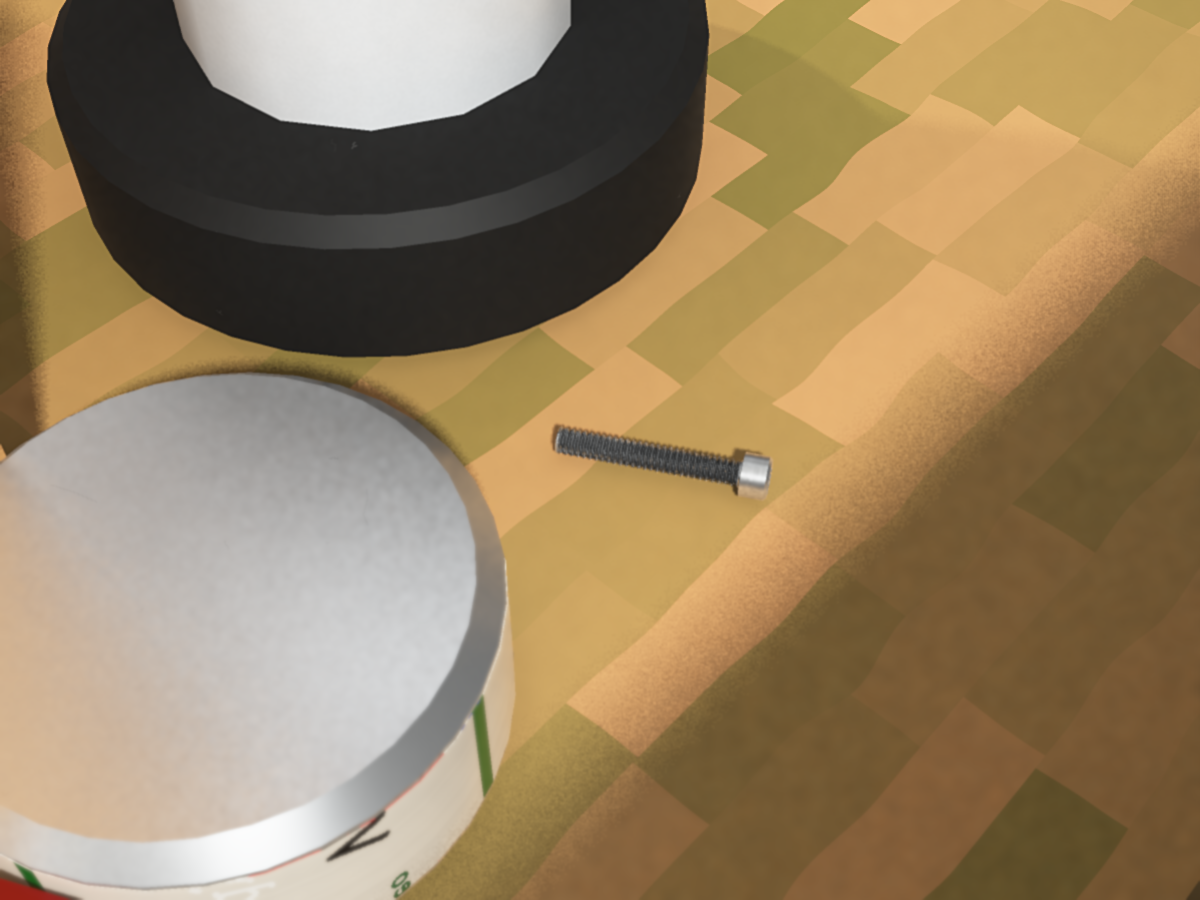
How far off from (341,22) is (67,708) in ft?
0.400

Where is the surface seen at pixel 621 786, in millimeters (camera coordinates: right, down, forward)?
(3, 51, 231)

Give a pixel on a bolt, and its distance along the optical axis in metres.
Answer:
(670, 461), 0.264 metres

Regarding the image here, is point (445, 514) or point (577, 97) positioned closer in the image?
point (445, 514)

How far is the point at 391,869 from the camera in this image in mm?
208

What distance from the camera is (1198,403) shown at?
279 millimetres

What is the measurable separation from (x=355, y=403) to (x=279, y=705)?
0.171 ft

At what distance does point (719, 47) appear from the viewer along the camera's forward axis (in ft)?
1.135

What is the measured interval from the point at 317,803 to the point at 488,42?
5.53 inches

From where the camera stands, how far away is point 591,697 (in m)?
0.241

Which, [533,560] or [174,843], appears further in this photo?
[533,560]

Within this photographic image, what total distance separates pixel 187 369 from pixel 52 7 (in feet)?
0.406

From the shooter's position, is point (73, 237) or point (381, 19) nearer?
point (381, 19)

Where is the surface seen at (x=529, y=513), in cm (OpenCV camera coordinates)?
(-1.2, 1.1, 26.3)

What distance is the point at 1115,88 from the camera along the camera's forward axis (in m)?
0.337

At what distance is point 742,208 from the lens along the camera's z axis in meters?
0.312

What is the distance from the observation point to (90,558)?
0.215m

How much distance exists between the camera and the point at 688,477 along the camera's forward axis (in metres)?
0.265
